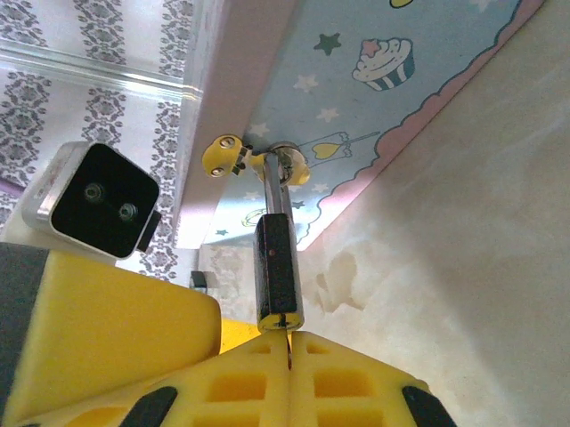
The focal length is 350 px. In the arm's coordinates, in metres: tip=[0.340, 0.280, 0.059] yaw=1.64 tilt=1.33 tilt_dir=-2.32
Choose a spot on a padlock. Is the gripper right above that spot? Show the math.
Padlock: pixel (278, 271)
Spot straight below the gripper: (432, 346)
Gap right in the image: about 0.006 m (measured in the arm's xy plane; from this camera angle, the point appears left of the landing spot)
Gap up in the image: about 0.019 m
Image right, in the arm's axes = (cos(yaw), sin(yaw)) = (cos(1.64), sin(1.64)) = (-0.069, 0.998)
Image up, in the arm's axes = (-sin(yaw), cos(yaw)) = (-0.998, -0.069)
Move = gap right * image right + gap up * image up = 0.006 * (-0.069, 0.998) + 0.019 * (-0.998, -0.069) = (-0.019, 0.005) m
Goal = tip + move = (0.340, 0.280) + (-0.019, 0.005) = (0.321, 0.285) m
Length of the move = sqrt((-0.019)^2 + 0.005^2) = 0.01965 m
Lined up (within 0.02 m)? 0.01965 < 0.02, so yes
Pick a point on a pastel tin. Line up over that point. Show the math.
Pastel tin: pixel (383, 107)
Spot straight below the gripper: (432, 346)
Gap right in the image: about 0.018 m (measured in the arm's xy plane; from this camera angle, the point appears left of the landing spot)
Gap up in the image: about 0.071 m
Image right, in the arm's axes = (cos(yaw), sin(yaw)) = (cos(1.64), sin(1.64)) = (-0.069, 0.998)
Image up, in the arm's axes = (-sin(yaw), cos(yaw)) = (-0.998, -0.069)
Move = gap right * image right + gap up * image up = 0.018 * (-0.069, 0.998) + 0.071 * (-0.998, -0.069) = (-0.072, 0.013) m
Goal = tip + move = (0.340, 0.280) + (-0.072, 0.013) = (0.268, 0.293) m
Length of the move = sqrt((-0.072)^2 + 0.013^2) = 0.073 m
Lined up already (within 0.02 m)? 0.073 >= 0.02, so no
